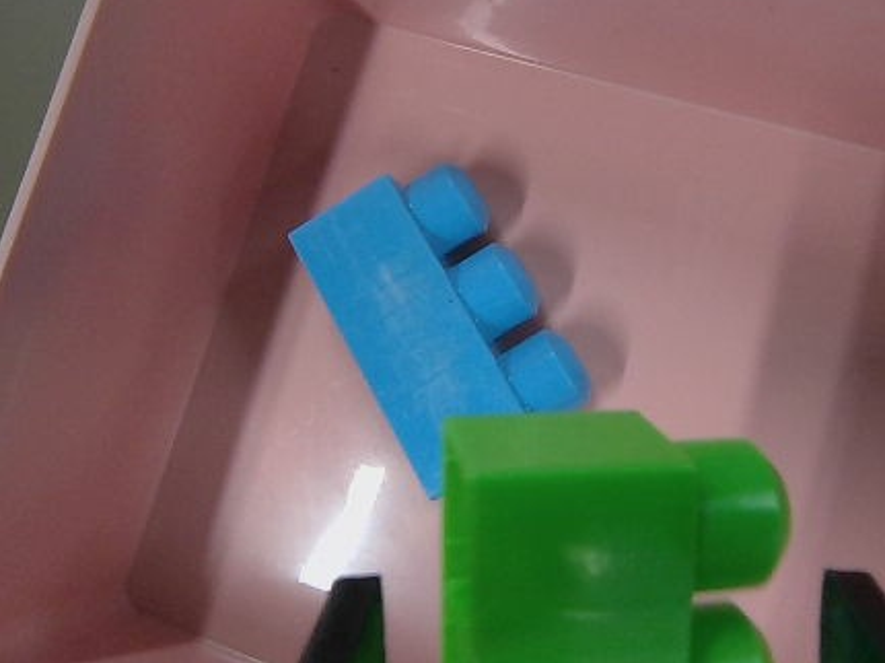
> Give me the side offset to the green block at (587, 526), measured from the fingertips. Roughly is fine.
Lining my fingers up with the green block at (587, 526) takes a sideways move of 3 mm left.
> To point the jaws dead-on at the blue block at (422, 316), how much should they move horizontally and vertically in the gripper's own frame? Roughly is fine.
To face the blue block at (422, 316) head-on, the hand should translate 44 mm left and 30 mm up.
> How much further along its pointing direction must the tool tip go to reach the level of the blue block at (422, 316)? Roughly is fine.
The along-axis distance from the fingertips to the blue block at (422, 316) works out to 131 mm.
> Tell me the distance from the camera to the green block at (587, 526). Roughly is fine.
The camera sees the green block at (587, 526) at a depth of 147 mm.
> Do the fingers need to come up or go down in the wrist cam's view to aim at the green block at (587, 526)?
In this camera frame, the fingers aim at the green block at (587, 526) once they move up.
